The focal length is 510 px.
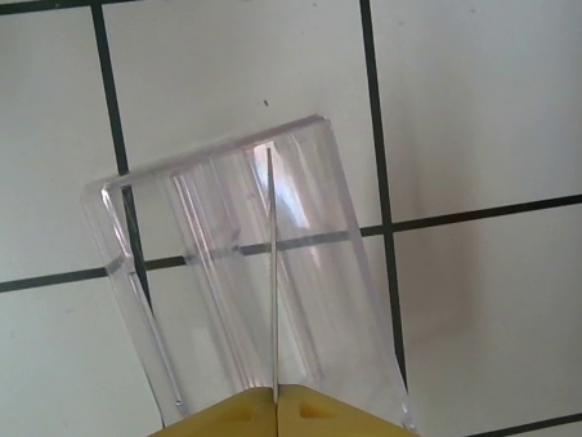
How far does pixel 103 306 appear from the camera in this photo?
7.63 inches

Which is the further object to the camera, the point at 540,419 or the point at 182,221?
the point at 540,419

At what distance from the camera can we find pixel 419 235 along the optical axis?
21.2 centimetres

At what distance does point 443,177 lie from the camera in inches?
8.31

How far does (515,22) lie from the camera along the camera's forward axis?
0.208 metres

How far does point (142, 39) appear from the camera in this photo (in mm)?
186

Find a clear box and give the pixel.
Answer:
(201, 273)

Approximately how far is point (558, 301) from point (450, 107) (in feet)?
0.321

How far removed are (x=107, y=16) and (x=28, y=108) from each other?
45 mm

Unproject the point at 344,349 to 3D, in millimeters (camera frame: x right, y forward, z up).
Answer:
(22, 213, -55)

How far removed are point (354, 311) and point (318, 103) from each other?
8.5 centimetres

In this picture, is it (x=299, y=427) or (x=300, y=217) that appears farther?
(x=300, y=217)

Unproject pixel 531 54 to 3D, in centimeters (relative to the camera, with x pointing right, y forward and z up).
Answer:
(9.7, 21.1, 6.6)

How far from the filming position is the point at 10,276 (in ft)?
0.614

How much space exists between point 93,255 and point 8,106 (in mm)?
63

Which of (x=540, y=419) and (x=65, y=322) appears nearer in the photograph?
(x=65, y=322)

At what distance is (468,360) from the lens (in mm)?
223

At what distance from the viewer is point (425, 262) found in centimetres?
21.4
